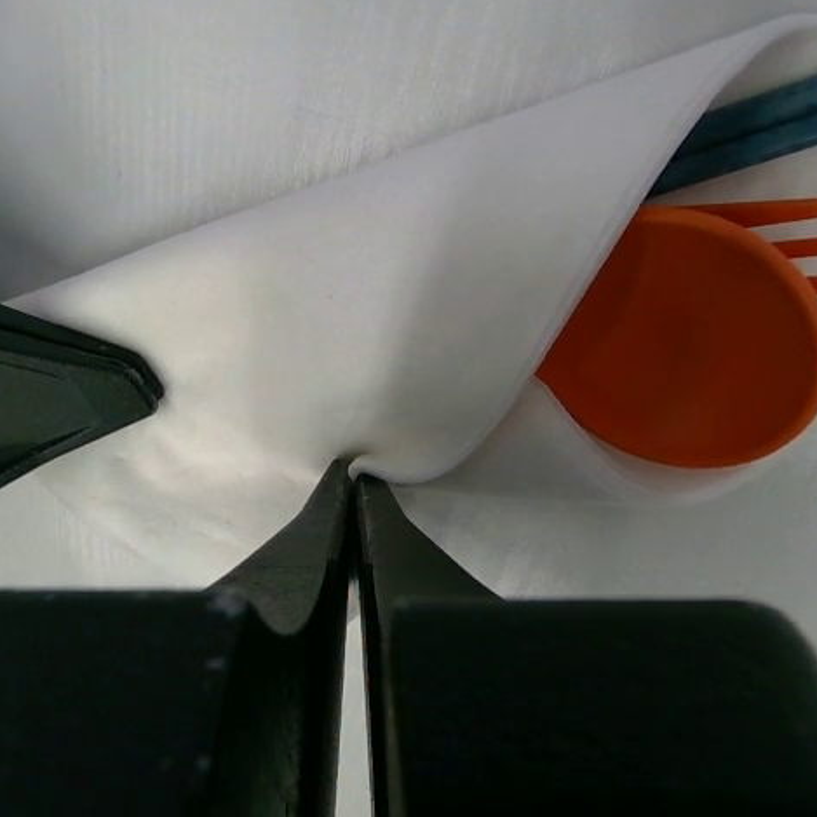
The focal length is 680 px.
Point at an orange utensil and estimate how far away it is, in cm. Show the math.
Position in the image: (692, 359)
Edge pixels: (683, 208), (695, 467)
Size in the image = √((695 - 683)² + (467 - 208)²) = 259 px
Real size ≈ 3.9 cm
Depth = focal length × real size / size in the image = 680 × 3.9 / 259 = 10.2 cm
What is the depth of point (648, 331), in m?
0.10
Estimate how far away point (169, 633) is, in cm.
3.2
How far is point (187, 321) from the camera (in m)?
0.14
